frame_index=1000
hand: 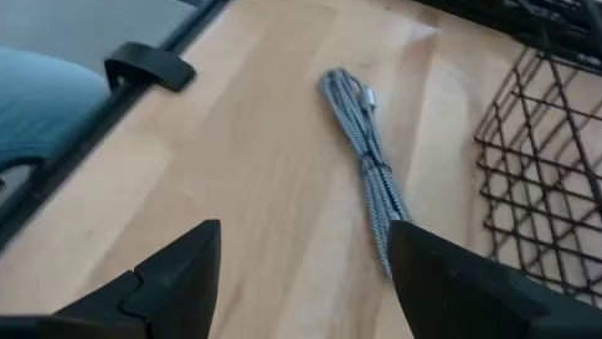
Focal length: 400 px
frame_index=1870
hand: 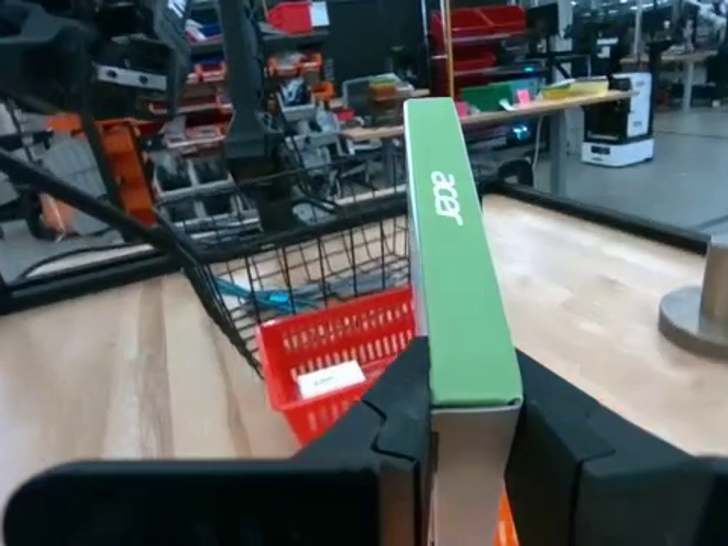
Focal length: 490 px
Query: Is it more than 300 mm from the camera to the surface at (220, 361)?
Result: Yes
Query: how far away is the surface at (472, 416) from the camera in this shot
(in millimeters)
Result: Roughly 76 mm from the viewpoint.
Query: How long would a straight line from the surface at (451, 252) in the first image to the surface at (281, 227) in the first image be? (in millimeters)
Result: Around 149 mm.
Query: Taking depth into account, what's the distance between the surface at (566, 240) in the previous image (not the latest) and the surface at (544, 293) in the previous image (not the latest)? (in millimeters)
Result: Close to 242 mm.
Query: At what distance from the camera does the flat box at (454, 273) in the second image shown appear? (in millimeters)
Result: That's 95 mm.
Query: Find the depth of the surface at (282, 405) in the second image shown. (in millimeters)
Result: 294 mm, roughly.
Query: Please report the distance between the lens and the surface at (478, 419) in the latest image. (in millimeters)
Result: Somewhere near 76 mm.
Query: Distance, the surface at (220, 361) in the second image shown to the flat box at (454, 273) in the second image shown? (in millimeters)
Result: Estimated: 395 mm.
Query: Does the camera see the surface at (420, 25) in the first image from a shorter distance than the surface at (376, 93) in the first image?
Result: No
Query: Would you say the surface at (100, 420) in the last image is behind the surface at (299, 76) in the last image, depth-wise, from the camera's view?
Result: No
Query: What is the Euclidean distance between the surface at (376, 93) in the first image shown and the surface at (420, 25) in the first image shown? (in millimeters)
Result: Roughly 124 mm.
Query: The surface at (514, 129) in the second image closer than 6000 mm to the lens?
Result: Yes
